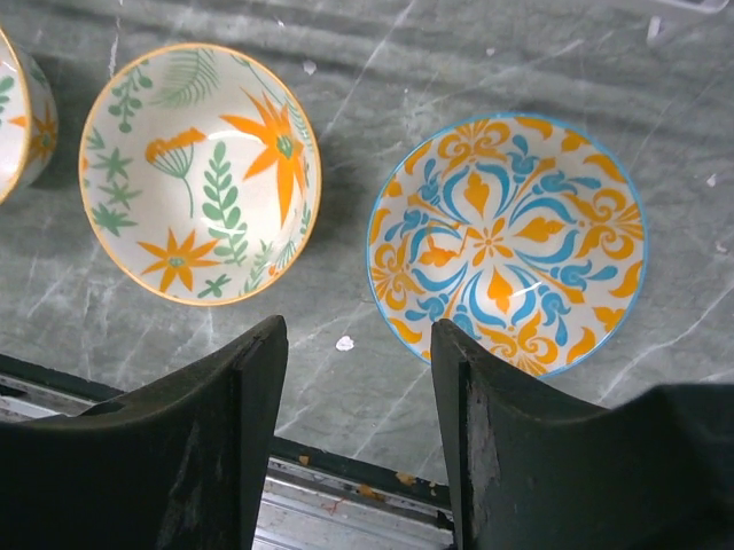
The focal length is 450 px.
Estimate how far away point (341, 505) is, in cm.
28.9
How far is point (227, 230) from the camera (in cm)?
25.8
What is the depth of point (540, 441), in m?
0.06
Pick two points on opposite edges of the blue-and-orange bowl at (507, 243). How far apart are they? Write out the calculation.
Physical size ≈ 12.0 cm
Edge pixels: (369, 225), (646, 260)
Apparent size = sqrt((646 - 369)^2 + (260 - 225)^2) = 279 px
